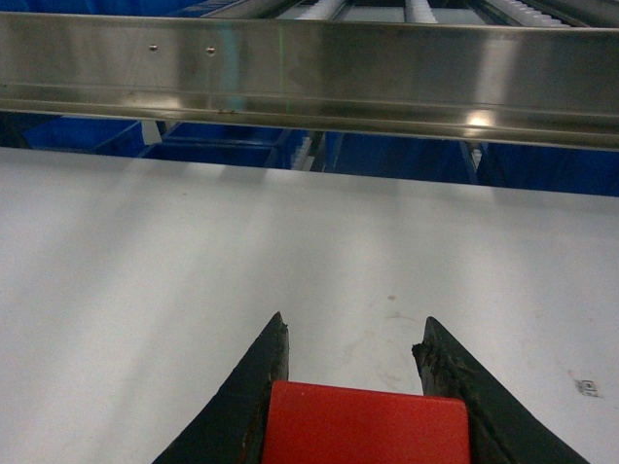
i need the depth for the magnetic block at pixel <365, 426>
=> ~2.5 in.
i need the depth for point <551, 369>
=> ~11.7 in.
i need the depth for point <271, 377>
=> ~2.8 in.
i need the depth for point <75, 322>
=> ~13.7 in.
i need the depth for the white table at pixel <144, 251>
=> ~15.9 in.
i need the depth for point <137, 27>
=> ~14.3 in.
